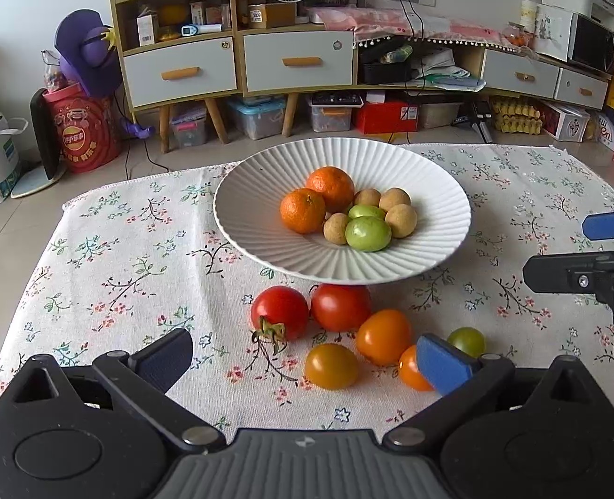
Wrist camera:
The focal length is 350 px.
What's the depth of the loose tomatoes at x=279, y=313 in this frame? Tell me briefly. Roughly 21 cm from the viewpoint.
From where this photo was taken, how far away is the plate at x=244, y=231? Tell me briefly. The plate at x=244, y=231 sits about 25 cm away.
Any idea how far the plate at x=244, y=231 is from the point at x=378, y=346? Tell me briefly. 12 cm
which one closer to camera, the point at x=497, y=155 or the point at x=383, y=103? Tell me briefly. It's the point at x=497, y=155.
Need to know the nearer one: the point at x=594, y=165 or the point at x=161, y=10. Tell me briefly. The point at x=161, y=10, I think.
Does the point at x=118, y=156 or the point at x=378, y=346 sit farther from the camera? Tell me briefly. The farther one is the point at x=118, y=156.
